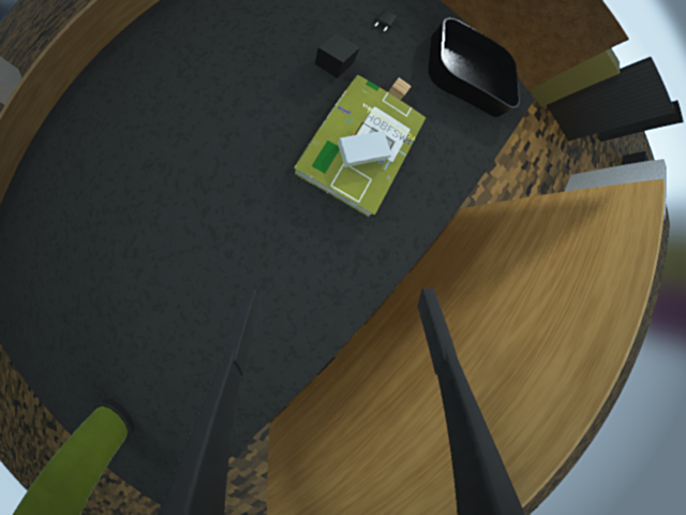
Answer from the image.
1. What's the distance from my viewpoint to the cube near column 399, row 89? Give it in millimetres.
~365 millimetres
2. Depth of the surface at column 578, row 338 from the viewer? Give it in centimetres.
~34 centimetres
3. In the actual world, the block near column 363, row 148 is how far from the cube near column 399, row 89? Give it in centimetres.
~14 centimetres
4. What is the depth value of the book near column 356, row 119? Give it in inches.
~14 inches
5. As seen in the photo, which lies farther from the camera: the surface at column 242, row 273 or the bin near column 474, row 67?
The bin near column 474, row 67
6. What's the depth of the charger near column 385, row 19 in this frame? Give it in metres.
~0.36 metres
